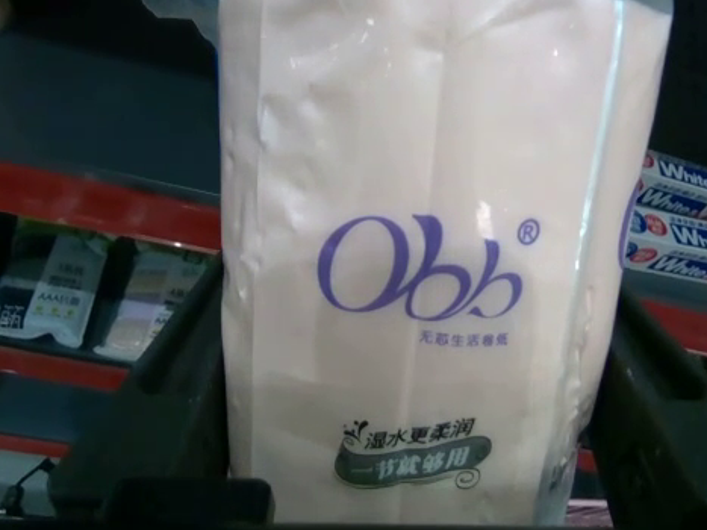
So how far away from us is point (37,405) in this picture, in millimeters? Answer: 984 millimeters
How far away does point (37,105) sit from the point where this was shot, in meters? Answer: 0.392 meters
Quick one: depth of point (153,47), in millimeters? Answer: 455 millimeters
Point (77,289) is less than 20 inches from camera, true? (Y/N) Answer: N
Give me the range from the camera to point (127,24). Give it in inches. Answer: 18.2 inches
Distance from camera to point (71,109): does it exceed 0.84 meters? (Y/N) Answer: N
